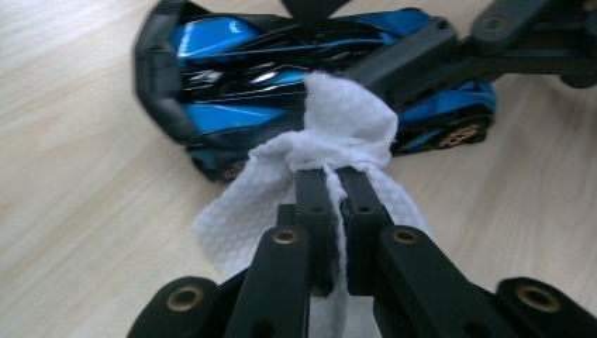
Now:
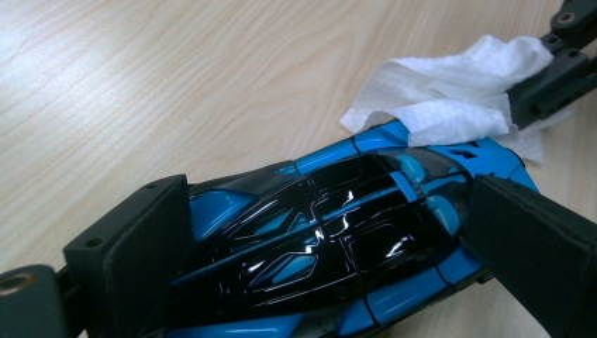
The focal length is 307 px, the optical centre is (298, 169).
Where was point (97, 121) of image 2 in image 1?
out of view
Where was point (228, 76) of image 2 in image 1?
out of view
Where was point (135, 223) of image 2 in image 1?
on the gripper
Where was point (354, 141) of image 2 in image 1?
[360, 16]
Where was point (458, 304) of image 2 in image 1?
[415, 163]
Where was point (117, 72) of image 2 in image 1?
out of view
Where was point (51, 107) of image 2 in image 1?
out of view
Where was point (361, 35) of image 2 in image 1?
out of view
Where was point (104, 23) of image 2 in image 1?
out of view
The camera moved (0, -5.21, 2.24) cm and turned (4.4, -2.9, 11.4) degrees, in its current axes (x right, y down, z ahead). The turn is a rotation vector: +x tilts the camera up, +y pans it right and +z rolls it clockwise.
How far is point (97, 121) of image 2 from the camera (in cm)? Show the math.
Same point in image 1: out of view, so can't triangulate
Estimated depth ≈ 15.6 cm
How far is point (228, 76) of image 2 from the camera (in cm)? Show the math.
Same point in image 1: out of view, so can't triangulate
Estimated depth ≈ 17.4 cm
